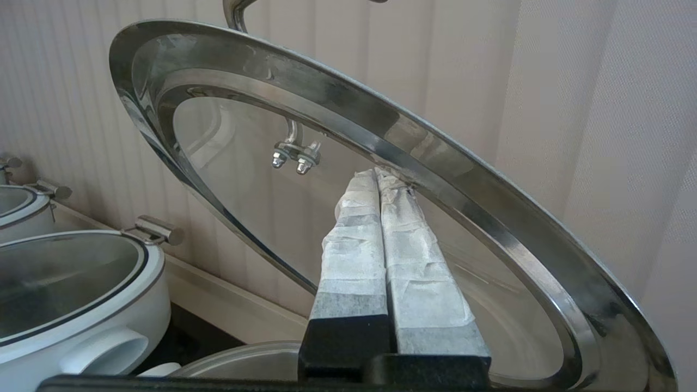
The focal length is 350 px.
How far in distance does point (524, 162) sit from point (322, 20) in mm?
286

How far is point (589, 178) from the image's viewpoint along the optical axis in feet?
1.04

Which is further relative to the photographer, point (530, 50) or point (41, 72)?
point (41, 72)

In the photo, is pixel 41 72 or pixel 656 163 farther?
pixel 41 72

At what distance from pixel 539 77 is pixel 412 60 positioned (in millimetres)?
128

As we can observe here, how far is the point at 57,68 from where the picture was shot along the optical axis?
76.9 centimetres

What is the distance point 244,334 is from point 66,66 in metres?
0.70

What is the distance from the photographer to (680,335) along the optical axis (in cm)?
31.0

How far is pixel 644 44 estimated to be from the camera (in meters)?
0.28

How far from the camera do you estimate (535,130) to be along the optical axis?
333 millimetres

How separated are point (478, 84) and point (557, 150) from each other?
0.10m

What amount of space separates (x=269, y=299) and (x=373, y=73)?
415mm

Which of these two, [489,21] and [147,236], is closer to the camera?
[489,21]

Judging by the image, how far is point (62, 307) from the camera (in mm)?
534

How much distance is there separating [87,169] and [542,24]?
36.78 inches

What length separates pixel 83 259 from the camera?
57.5 cm

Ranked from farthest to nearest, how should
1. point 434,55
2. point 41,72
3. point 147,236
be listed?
point 41,72 > point 147,236 > point 434,55

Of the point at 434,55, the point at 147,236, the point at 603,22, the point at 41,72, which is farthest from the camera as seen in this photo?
the point at 41,72

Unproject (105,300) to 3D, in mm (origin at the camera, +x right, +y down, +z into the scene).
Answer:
(-302, 127, 431)

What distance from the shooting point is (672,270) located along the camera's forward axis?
0.994ft

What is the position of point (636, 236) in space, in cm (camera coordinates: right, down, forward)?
(25.8, 3.3, 31.0)

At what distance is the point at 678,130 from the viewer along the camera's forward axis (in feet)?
0.92

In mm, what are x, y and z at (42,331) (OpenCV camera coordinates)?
(-337, 146, 381)
